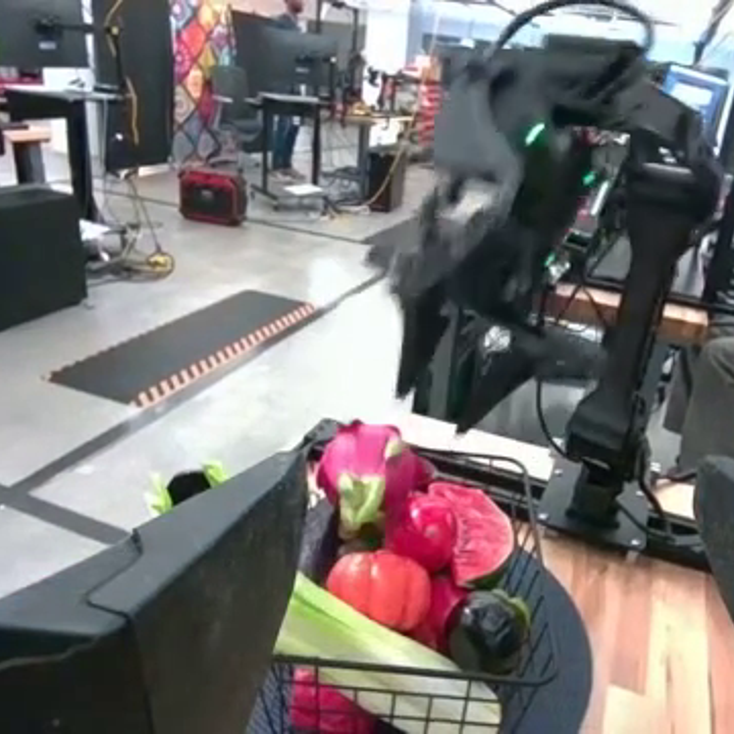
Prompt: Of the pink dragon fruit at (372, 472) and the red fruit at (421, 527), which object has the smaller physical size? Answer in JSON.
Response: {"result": "red fruit"}

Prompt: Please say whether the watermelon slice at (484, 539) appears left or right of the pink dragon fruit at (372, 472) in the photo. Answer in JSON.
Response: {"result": "right"}

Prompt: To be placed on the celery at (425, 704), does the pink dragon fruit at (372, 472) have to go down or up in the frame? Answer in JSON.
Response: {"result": "down"}

